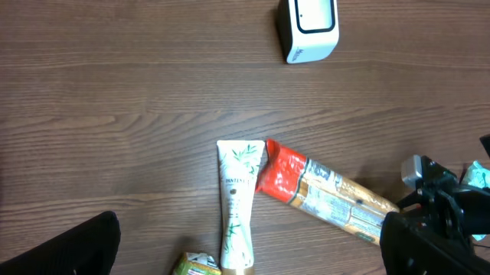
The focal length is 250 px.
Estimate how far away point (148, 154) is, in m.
0.38
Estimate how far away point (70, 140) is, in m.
0.36
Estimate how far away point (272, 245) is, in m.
0.40
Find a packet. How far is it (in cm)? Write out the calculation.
Pixel: (296, 179)
Endpoints: (312, 215), (334, 172)
Size in pixels = sqrt((334 - 312)^2 + (215 - 172)^2) = 48 px
Physical size ≈ 7.9 cm
Distance from the camera = focal length * physical size / size in pixels = 250 * 7.9 / 48 = 41.1 cm
